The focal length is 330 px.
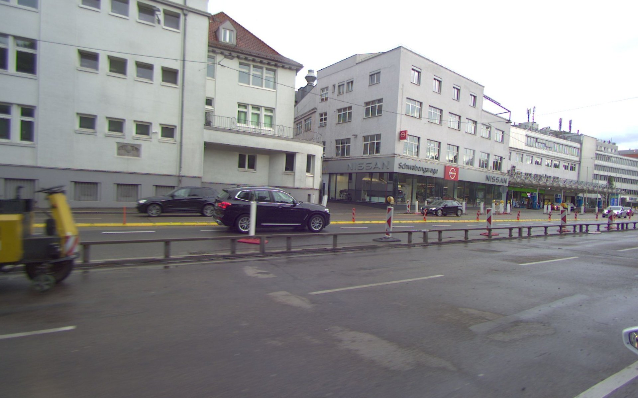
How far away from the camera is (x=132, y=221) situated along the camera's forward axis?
1255 cm

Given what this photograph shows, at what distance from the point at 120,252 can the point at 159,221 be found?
5144 mm

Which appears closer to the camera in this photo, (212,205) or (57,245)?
(57,245)

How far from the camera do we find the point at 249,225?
10.3m

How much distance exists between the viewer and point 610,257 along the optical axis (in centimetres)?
963

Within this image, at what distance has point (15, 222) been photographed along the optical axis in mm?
4893

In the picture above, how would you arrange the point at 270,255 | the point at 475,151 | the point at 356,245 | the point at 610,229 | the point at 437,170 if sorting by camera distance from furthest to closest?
the point at 475,151
the point at 437,170
the point at 610,229
the point at 356,245
the point at 270,255

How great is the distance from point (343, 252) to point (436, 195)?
113 ft

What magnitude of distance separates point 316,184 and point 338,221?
13.9m

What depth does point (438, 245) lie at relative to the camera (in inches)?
432

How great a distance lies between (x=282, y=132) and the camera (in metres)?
32.9

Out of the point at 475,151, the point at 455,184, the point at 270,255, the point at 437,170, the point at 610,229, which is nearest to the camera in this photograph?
the point at 270,255

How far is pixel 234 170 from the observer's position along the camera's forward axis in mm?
26985

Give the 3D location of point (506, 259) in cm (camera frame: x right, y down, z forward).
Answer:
(480, 146, 848)

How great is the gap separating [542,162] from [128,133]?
87.1 meters

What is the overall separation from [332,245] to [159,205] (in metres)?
12.4

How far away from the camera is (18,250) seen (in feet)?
16.4

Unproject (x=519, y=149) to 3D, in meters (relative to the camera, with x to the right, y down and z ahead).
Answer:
(44.13, -11.11, 73.01)

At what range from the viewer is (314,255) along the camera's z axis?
849 cm

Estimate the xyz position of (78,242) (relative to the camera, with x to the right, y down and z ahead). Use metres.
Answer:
(-4.06, 0.67, 5.48)

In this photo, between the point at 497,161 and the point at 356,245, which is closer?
the point at 356,245

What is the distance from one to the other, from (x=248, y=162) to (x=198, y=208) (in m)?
21.1
